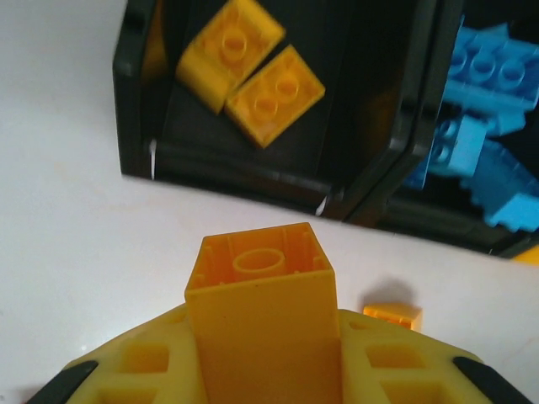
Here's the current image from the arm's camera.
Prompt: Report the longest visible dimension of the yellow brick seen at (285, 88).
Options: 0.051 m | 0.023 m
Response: 0.051 m

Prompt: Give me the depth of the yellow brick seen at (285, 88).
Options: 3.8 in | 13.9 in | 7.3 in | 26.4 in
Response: 7.3 in

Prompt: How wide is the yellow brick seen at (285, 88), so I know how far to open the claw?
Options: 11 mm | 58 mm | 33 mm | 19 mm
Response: 33 mm

